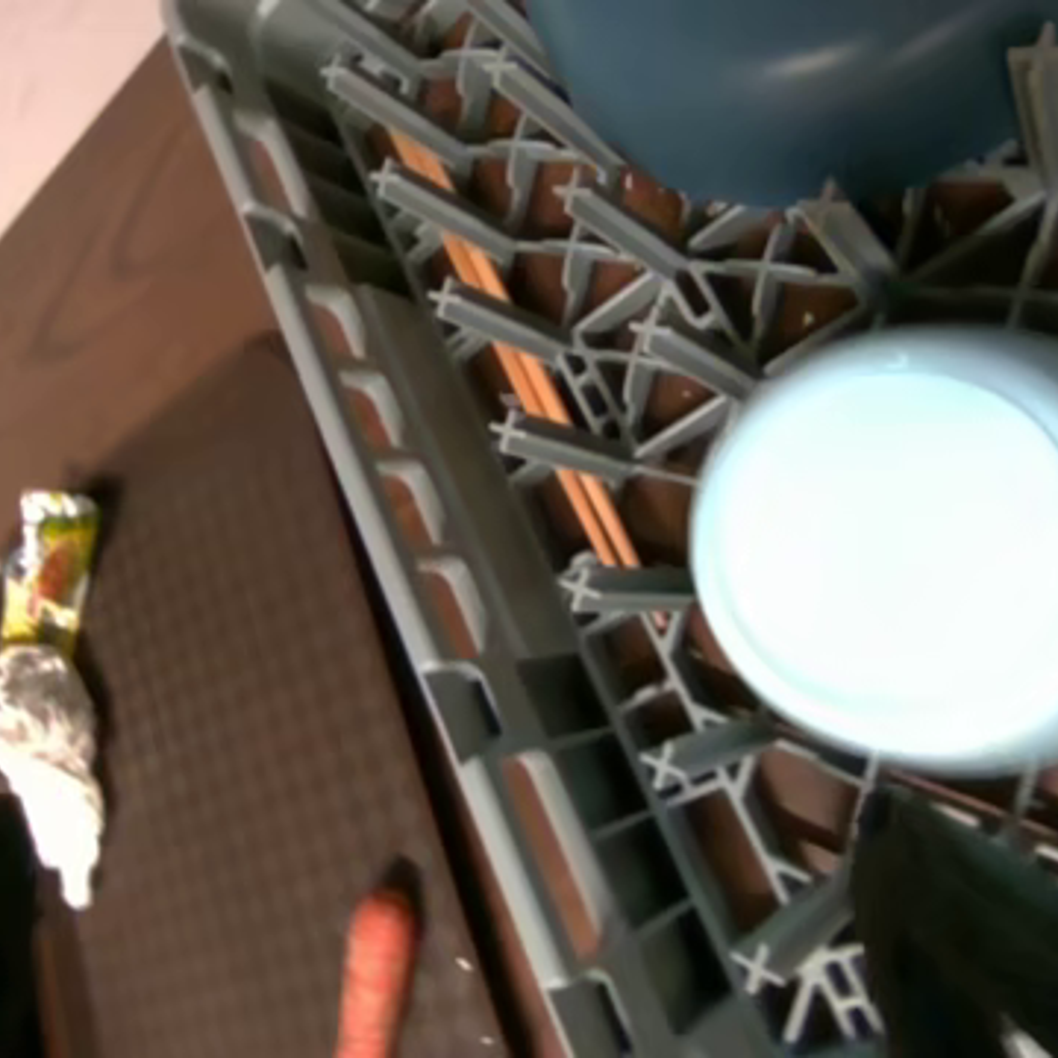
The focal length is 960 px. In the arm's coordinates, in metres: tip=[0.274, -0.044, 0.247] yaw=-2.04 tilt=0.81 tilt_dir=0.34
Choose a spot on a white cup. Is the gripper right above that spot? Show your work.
White cup: pixel (956, 527)
Where the gripper would land: (850, 726)
Error right in the image ≈ 0.026 m
Error up in the image ≈ 0.047 m
Image right, in the arm's axes = (cos(yaw), sin(yaw)) = (cos(-2.04), sin(-2.04)) = (-0.452, -0.892)
Image up, in the arm's axes = (-sin(yaw), cos(yaw)) = (0.892, -0.452)
Move = error right × image right + error up × image up = 0.026 × (-0.452, -0.892) + 0.047 × (0.892, -0.452) = (0.030, -0.044) m
New position = tip + move = (0.274, -0.044) + (0.030, -0.044) = (0.304, -0.088) m
Length of the move = √(0.030² + (-0.044)²) = 0.053 m
Lined up (within 0.02 m)? 0.053 ≥ 0.02, so no
